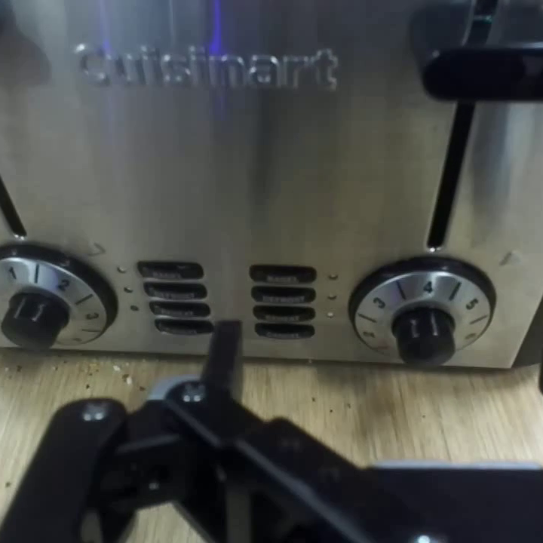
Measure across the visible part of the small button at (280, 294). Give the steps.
Real size ~ 2.3 cm
Opposite edges: (252, 294), (314, 296)
Apparent size = sqrt((314 - 252)**2 + (296 - 294)**2) = 62 px
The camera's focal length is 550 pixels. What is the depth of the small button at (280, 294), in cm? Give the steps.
Distance from the camera = focal length * real size / apparent size = 550 * 2.3 / 62 = 20.4 cm
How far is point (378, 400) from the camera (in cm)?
22.9
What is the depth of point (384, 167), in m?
0.159
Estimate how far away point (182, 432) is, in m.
0.108
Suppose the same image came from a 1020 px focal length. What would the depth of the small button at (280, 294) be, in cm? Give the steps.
Distance from the camera = focal length * real size / apparent size = 1020 * 2.3 / 62 = 37.8 cm
